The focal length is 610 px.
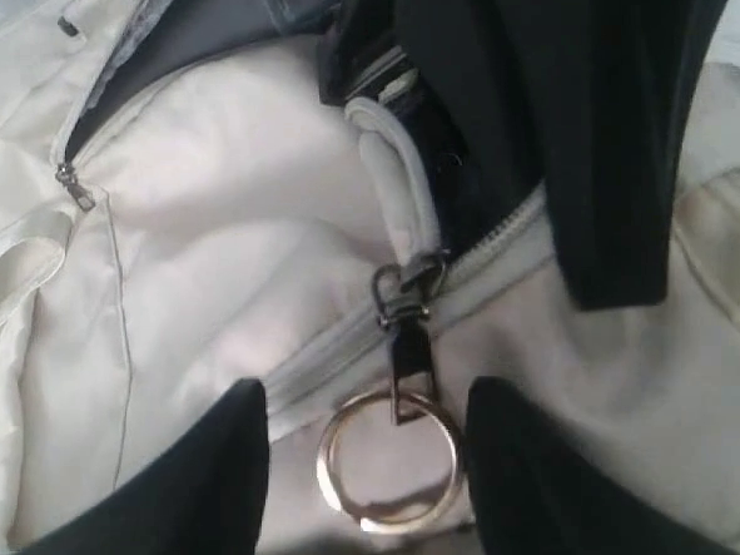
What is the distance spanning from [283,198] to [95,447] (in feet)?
0.505

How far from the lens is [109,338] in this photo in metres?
0.344

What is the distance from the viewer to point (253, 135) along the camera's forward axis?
1.090 feet

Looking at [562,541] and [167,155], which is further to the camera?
[167,155]

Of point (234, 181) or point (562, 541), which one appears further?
point (234, 181)

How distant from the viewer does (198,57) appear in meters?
0.354

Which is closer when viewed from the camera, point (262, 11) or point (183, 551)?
point (183, 551)

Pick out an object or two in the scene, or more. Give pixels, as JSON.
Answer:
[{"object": "grey zipper", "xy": [323, 348]}]

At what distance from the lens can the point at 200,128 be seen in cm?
34.3

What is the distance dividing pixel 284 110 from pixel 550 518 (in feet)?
0.920

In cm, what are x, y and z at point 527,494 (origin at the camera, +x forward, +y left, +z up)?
(8.8, -2.2, -3.0)

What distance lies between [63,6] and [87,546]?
13.02 inches

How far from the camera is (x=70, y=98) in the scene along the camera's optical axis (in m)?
0.339

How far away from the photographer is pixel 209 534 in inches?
3.35

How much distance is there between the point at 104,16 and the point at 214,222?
12.1cm

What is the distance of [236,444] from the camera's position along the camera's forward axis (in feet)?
0.324

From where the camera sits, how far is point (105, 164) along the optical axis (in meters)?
0.373

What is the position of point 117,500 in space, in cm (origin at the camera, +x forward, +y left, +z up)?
(7.8, 3.2, -2.8)
